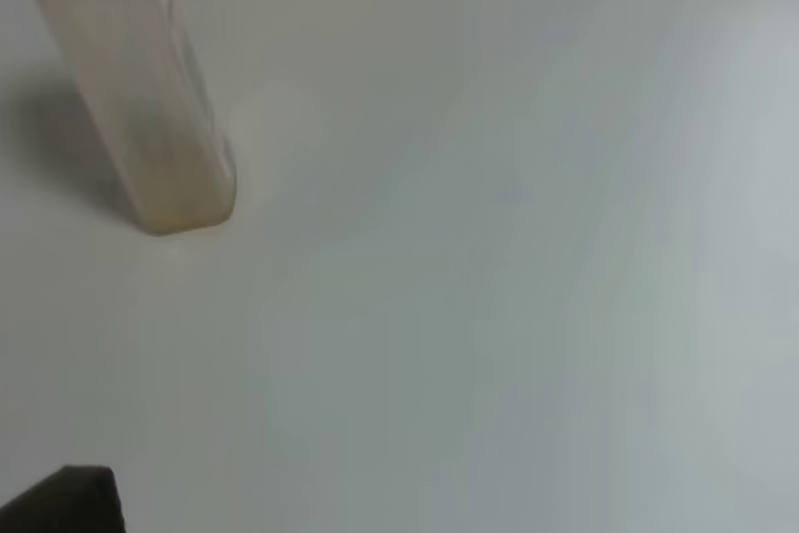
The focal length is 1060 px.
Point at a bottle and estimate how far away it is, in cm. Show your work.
Position in the image: (134, 62)
Edge pixels: (66, 62), (183, 21)
Size in the image = √((183 − 66)² + (62 − 21)²) = 124 px
True size ≈ 4.6 cm
Distance from the camera = focal length × true size ÷ size in the image = 1060 × 4.6 ÷ 124 = 39.3 cm
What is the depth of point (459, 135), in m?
0.506
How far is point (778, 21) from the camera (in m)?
0.569
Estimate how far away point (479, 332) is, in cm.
43.4
